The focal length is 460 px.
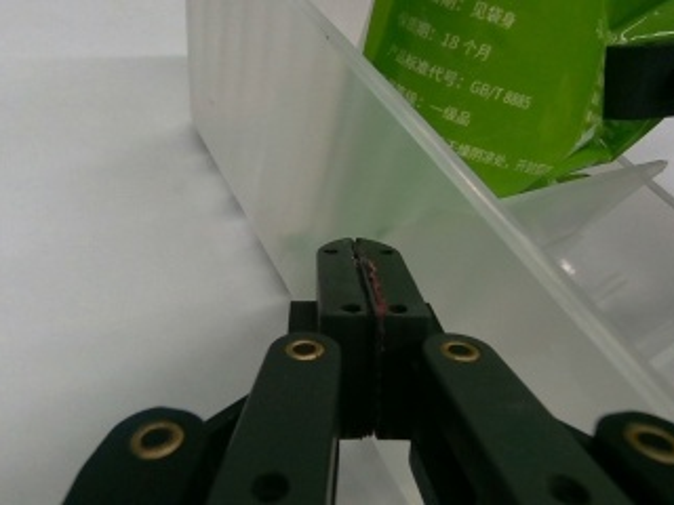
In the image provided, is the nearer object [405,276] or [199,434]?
[199,434]

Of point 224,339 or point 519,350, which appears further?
point 224,339

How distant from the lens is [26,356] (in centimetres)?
12.3

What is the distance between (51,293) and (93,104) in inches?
3.98

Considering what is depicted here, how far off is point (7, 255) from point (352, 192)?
118 millimetres

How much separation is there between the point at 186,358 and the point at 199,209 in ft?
0.208

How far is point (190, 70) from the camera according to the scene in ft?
0.597

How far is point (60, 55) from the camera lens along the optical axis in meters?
0.211

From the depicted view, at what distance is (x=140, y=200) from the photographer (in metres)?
0.170

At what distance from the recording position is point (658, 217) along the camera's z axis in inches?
6.92

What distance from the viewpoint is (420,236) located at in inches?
3.21

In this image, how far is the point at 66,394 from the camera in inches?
4.75

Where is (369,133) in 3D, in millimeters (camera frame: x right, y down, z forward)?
(7, -24, 94)

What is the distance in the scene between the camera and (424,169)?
83mm

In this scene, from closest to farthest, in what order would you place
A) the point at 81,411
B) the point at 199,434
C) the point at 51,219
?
1. the point at 199,434
2. the point at 81,411
3. the point at 51,219

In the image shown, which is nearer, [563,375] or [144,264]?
[563,375]

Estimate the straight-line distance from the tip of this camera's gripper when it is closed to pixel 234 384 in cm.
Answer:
5.4

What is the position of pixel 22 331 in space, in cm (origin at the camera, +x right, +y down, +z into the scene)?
(-9.2, 2.3, 12.7)

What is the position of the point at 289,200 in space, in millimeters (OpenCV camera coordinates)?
(-14, -16, 137)

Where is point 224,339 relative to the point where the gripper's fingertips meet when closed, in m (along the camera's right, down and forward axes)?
(-0.040, 0.022, 0.032)

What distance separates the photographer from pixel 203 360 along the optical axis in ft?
0.454

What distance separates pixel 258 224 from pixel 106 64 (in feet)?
0.427

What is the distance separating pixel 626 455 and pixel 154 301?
131mm

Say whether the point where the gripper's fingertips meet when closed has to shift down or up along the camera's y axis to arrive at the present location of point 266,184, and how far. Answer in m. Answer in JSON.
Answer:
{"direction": "up", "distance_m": 0.029}

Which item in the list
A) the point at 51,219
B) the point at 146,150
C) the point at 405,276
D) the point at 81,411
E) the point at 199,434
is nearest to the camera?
the point at 199,434

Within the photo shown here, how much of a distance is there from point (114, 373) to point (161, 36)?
0.651 ft

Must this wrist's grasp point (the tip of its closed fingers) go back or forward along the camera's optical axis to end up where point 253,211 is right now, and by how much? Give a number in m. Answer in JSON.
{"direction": "forward", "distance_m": 0.053}
